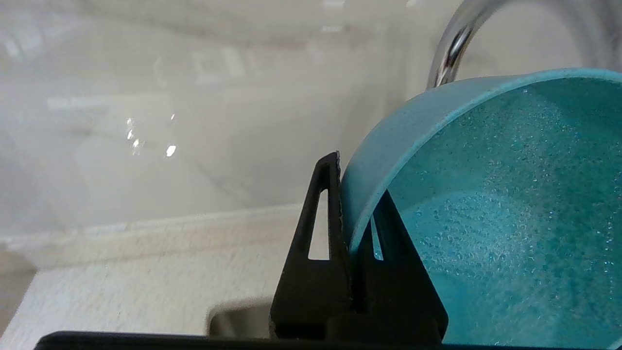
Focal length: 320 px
How distant is point (302, 105) from point (135, 237)? Give it in m. Answer: 0.304 meters
Give me the range from the camera to point (218, 288). Give it in m. Answer: 0.408 meters
How far does the camera sit from point (141, 305)? Give it in m. Answer: 0.389 meters
How far is point (135, 237) from me, looking through this camera? Give it in m. Answer: 0.455 meters
Any idea how far point (434, 165) is from point (141, 305)? Give it in m. Answer: 0.392 meters
please estimate depth for point (169, 285)
Give it in m. Answer: 0.414 meters
